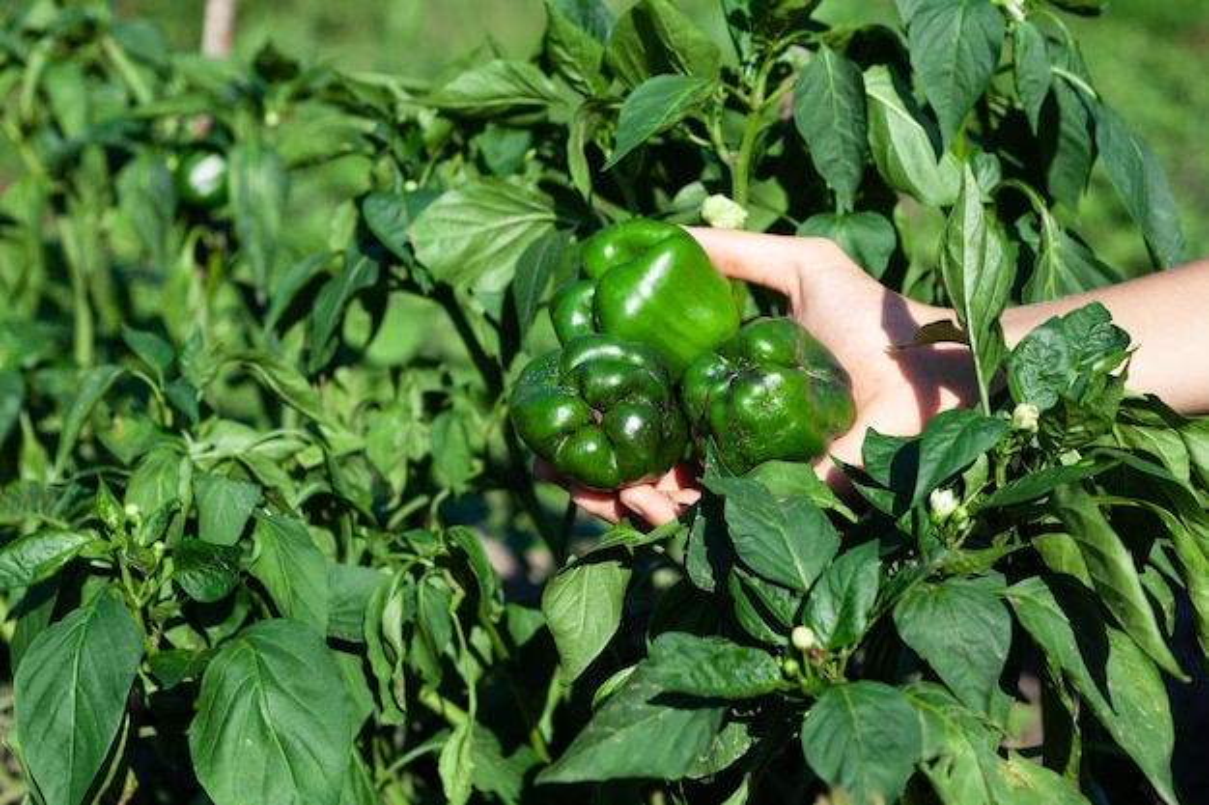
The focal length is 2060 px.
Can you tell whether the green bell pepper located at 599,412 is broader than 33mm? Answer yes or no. Yes.
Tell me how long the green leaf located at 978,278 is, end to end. 86mm.
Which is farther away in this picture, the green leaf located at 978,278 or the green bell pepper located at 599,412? The green bell pepper.
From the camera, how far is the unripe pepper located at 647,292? 873mm.
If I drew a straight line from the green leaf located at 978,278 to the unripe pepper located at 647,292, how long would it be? 193mm.
